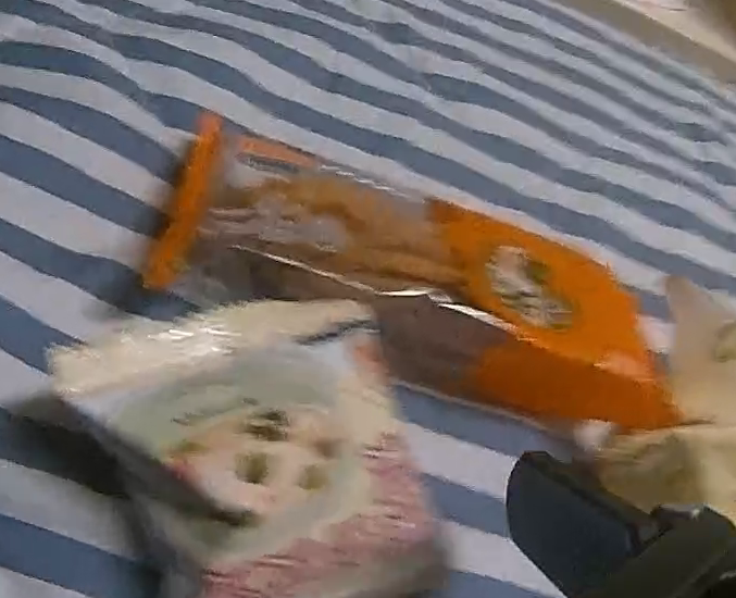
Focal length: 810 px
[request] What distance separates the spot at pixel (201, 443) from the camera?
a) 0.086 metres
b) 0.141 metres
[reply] b)
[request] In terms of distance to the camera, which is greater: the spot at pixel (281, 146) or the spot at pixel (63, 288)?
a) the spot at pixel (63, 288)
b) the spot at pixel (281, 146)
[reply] b)
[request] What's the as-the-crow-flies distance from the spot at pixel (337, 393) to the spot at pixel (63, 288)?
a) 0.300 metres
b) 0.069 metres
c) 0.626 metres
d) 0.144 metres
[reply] b)
